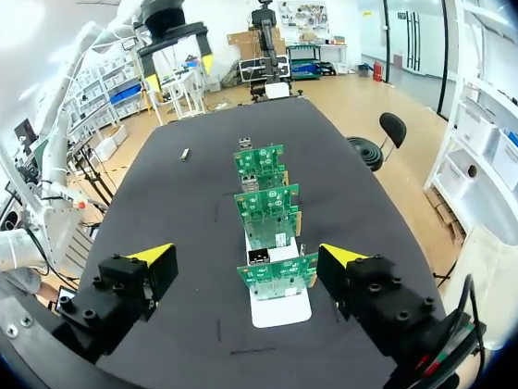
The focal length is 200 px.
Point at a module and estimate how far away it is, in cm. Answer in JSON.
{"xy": [271, 219], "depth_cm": 22.3}
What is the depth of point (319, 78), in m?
3.32
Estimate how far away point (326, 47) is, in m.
3.15
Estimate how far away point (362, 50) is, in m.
3.25
